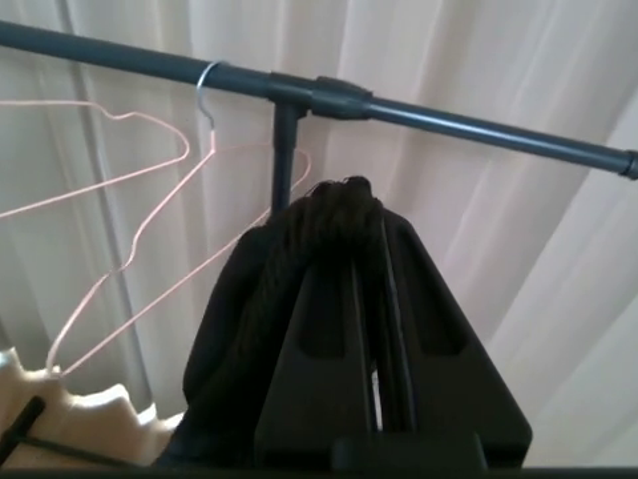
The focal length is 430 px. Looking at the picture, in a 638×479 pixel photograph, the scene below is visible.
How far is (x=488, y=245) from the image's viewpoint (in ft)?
2.443

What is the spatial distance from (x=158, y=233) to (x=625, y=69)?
0.825 m

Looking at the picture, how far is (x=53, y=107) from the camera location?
0.751 meters

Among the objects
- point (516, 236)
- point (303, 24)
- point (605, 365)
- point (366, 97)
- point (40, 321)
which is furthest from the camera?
point (40, 321)

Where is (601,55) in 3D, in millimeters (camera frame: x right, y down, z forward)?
(351, -229, 520)

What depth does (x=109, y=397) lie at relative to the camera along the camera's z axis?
4.599ft

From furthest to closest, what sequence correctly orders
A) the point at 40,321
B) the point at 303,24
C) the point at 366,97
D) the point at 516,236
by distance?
1. the point at 40,321
2. the point at 516,236
3. the point at 303,24
4. the point at 366,97

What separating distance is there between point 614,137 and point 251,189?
0.573 meters

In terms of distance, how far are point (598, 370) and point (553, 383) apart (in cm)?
10.0

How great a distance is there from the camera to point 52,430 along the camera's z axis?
130.5 cm

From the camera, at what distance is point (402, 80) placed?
60.1 centimetres

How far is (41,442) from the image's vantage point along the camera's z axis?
4.153 feet

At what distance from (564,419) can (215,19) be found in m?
1.122

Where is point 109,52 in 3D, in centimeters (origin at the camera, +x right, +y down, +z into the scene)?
(-18.1, -16.2, 37.7)

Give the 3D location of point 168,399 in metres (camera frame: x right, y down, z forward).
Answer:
(-0.444, 0.473, 1.286)

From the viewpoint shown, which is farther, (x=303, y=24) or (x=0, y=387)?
(x=0, y=387)

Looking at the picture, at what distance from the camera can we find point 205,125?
70.8cm

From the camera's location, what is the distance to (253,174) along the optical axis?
0.774 meters

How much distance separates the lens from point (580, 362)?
34.50 inches

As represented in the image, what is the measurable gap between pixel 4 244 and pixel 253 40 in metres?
0.822

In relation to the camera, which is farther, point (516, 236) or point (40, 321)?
point (40, 321)

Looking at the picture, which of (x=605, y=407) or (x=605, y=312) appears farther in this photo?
(x=605, y=407)

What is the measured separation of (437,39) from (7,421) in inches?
60.94
